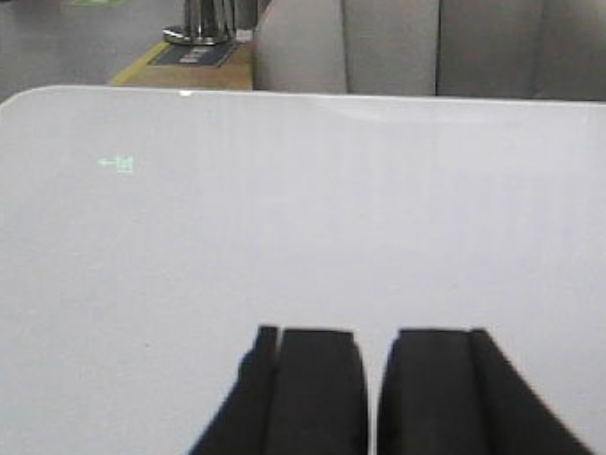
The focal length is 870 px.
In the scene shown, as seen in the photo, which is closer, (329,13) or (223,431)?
(223,431)

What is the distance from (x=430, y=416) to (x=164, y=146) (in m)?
0.660

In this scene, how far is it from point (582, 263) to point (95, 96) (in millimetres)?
503

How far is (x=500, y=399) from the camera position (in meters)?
0.095

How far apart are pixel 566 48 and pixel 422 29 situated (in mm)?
190

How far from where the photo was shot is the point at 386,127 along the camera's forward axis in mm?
785

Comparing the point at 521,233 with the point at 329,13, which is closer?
the point at 521,233

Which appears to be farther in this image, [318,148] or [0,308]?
[318,148]

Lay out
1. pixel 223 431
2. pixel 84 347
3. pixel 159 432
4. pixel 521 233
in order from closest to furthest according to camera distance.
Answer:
pixel 223 431 < pixel 159 432 < pixel 84 347 < pixel 521 233

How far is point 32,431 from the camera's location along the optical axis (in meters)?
0.419

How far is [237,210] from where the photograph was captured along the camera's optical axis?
24.80 inches

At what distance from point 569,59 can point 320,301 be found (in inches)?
26.49

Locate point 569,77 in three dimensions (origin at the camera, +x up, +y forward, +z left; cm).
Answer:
(18.6, 105.5, -33.1)

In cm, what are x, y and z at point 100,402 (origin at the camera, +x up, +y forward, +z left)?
(-8.4, 43.7, 9.7)

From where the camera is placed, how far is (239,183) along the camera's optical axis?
0.674 metres

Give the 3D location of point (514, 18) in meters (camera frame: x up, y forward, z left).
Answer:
(0.268, 1.090, -0.271)

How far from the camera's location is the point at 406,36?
112.3 cm

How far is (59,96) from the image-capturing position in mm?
848

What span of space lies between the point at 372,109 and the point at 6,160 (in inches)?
12.89

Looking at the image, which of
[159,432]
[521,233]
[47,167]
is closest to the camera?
[159,432]

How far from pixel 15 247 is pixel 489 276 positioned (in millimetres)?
304

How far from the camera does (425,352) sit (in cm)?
10.9

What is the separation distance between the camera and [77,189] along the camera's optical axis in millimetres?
666
